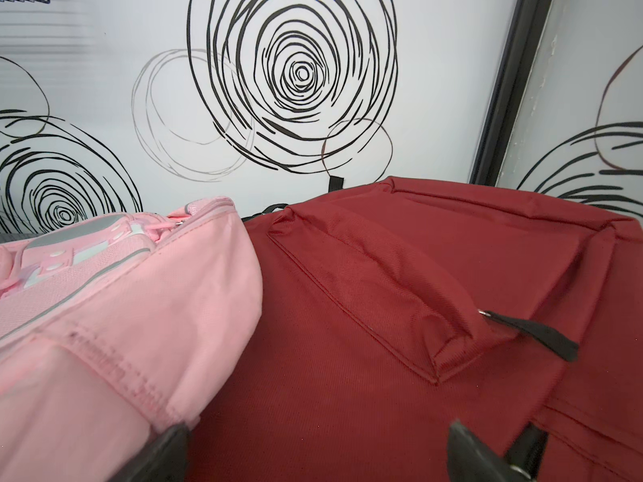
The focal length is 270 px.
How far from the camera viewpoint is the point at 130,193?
518mm

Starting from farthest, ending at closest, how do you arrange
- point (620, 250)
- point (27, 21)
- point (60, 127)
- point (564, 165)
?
point (60, 127)
point (27, 21)
point (564, 165)
point (620, 250)

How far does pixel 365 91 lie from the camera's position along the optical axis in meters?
0.443

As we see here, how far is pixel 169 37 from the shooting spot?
406 mm

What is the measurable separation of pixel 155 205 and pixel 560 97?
64.6 cm

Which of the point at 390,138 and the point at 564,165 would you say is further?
the point at 390,138

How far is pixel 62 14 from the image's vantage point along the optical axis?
391mm

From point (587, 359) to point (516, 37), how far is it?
39.5 centimetres

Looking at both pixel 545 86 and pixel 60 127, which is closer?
pixel 545 86

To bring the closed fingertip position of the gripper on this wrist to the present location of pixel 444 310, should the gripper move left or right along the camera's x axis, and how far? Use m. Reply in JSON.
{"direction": "right", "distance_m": 0.075}

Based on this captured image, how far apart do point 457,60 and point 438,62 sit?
28 mm

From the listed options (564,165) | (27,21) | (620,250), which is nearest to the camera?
(620,250)

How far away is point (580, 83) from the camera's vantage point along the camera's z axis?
0.289 m

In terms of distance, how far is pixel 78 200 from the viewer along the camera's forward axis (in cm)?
51.9

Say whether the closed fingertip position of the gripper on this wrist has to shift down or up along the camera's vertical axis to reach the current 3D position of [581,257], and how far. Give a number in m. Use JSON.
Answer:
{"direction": "up", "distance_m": 0.040}

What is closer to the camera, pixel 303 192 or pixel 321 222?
pixel 321 222

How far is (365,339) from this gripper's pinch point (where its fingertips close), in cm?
7.8

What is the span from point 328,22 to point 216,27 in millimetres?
165

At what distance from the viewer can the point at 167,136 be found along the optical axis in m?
0.475

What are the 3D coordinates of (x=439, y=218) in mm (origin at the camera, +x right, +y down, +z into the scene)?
(115, -21, 267)

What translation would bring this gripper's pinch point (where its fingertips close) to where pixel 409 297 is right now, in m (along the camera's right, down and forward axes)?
(0.060, -0.016, 0.090)

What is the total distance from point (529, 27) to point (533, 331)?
15.27 inches

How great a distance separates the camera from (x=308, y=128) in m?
0.471

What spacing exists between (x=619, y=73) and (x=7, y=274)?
1.762ft

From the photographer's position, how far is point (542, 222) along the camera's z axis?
24.1cm

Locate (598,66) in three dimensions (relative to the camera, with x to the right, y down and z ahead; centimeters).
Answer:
(27.3, -16.0, 27.0)

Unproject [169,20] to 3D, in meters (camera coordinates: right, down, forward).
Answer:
(-0.222, -0.301, 0.396)
